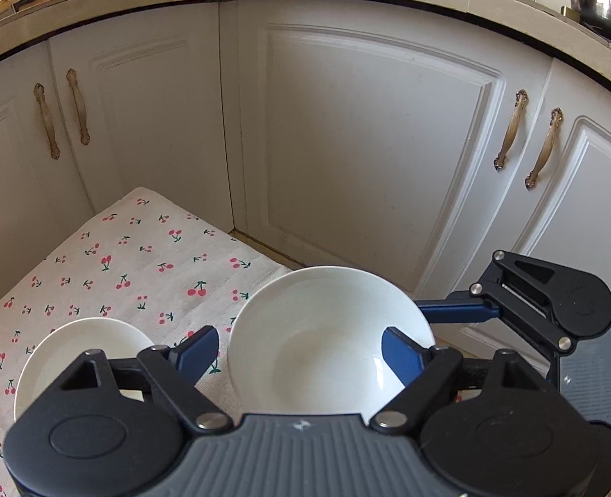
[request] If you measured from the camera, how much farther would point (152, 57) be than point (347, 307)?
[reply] ~26.3 cm
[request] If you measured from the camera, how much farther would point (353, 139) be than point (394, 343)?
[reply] ~42.6 cm
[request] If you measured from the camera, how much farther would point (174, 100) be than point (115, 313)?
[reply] ~33.6 cm
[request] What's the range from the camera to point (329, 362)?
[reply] ~17.1 cm
